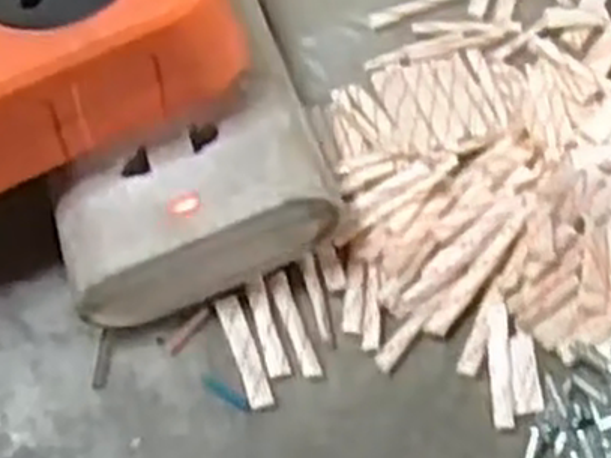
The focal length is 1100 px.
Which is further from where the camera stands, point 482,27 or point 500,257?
point 482,27

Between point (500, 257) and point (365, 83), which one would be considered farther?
point (365, 83)

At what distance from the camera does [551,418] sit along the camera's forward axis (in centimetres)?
25.0

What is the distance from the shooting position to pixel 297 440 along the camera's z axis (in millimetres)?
257

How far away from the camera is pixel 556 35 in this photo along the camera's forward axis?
31.0 centimetres

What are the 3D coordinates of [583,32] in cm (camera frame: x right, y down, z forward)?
(8.1, -5.7, 31.1)

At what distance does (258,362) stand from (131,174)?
53mm

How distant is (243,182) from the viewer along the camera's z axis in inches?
9.99

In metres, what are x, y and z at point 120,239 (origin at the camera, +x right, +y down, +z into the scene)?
(-0.040, 0.002, 0.254)

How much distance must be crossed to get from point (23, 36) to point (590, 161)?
14.2 cm

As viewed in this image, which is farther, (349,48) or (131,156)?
(349,48)

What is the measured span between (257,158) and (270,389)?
54 millimetres

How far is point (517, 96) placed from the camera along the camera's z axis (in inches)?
11.68

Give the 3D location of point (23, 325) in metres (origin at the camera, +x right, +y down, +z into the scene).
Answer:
(-0.066, 0.022, 0.277)

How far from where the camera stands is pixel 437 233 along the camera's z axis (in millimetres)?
274

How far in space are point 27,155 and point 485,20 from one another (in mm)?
136

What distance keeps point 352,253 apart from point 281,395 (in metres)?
0.040

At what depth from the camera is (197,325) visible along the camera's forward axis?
0.272 metres

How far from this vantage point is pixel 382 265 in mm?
271

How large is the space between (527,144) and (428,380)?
6.9 centimetres

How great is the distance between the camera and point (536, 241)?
267 mm
